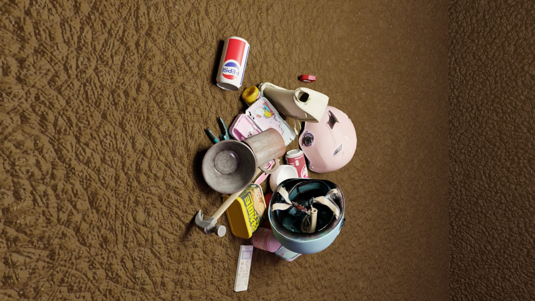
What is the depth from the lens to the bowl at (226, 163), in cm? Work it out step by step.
Opposite edges: (201, 166), (257, 166)
Real size parallel to the image plane ~ 14.9 cm
Apparent size = 257 - 201 = 56 px
Focal length ~ 380 px
Distance from the camera = focal length * real size / apparent size = 380 * 14.9 / 56 = 101.1 cm
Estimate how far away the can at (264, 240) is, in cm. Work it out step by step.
Opposite edges: (251, 236), (282, 246)
Real size parallel to the image plane ~ 9.9 cm
Apparent size = sqrt((282 - 251)**2 + (246 - 236)**2) = 33 px
Distance from the camera = focal length * real size / apparent size = 380 * 9.9 / 33 = 114.0 cm
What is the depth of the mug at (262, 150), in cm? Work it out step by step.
Opposite edges: (254, 135), (274, 170)
Real size parallel to the image plane ~ 11.4 cm
Apparent size = sqrt((274 - 254)**2 + (170 - 135)**2) = 40 px
Distance from the camera = focal length * real size / apparent size = 380 * 11.4 / 40 = 108.3 cm
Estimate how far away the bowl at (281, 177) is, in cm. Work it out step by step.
Opposite edges: (269, 184), (296, 169)
Real size parallel to the image plane ~ 10.0 cm
Apparent size = sqrt((296 - 269)**2 + (184 - 169)**2) = 31 px
Distance from the camera = focal length * real size / apparent size = 380 * 10.0 / 31 = 122.6 cm
